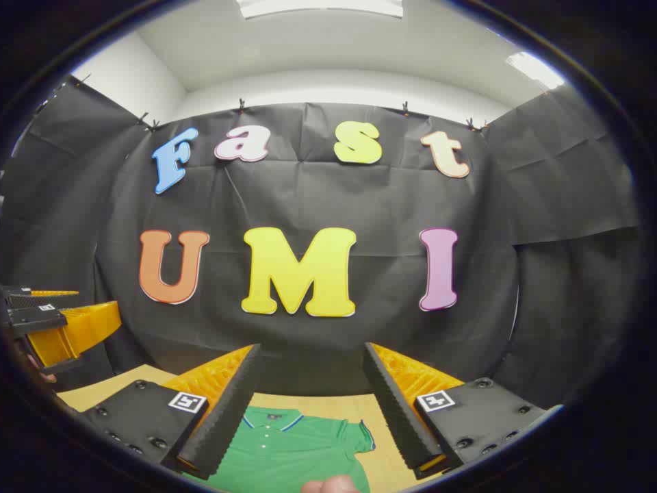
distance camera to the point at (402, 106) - 0.905 m
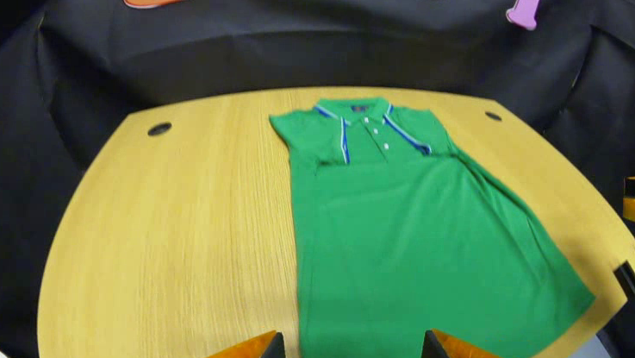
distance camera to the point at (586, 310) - 0.183 m
